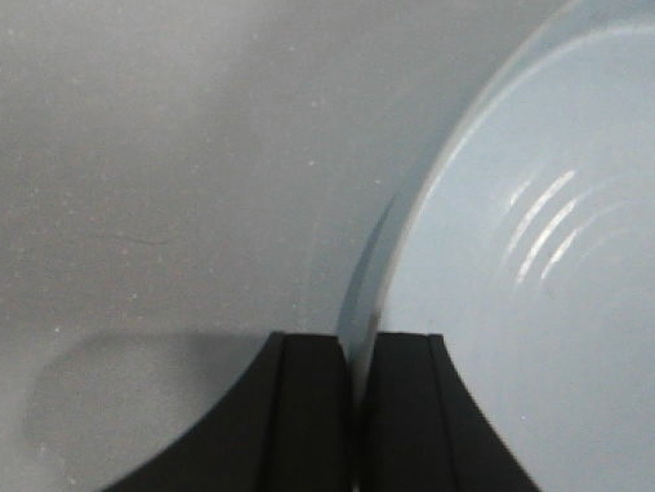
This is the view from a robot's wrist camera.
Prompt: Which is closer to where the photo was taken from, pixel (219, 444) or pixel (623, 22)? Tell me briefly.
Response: Pixel (219, 444), it seems.

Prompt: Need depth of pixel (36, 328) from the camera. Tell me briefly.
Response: Around 13.3 cm.

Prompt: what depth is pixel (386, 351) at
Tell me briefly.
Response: Estimated at 10.8 cm.

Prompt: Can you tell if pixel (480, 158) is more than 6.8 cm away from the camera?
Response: yes

